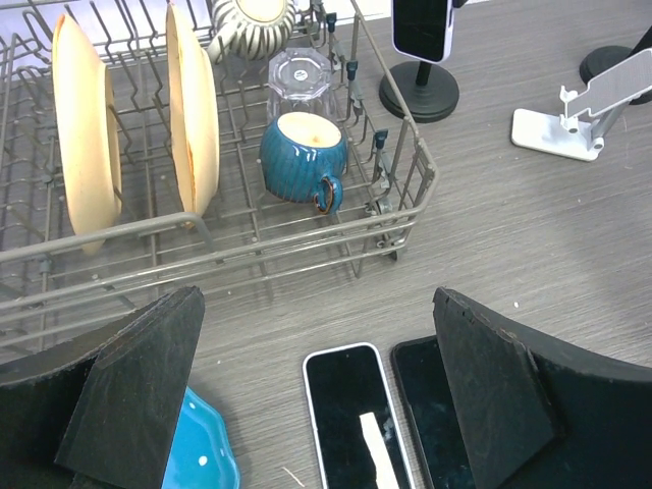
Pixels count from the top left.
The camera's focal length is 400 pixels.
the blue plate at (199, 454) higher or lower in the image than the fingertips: lower
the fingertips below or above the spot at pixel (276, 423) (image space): above
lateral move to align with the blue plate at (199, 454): 107 mm left
